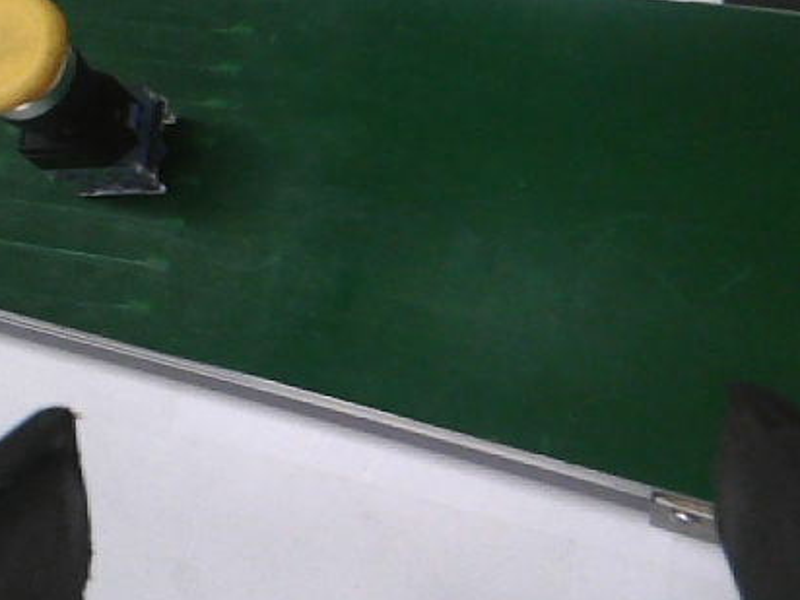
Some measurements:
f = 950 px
* **gripper tip distance to the yellow button:** 0.19 m
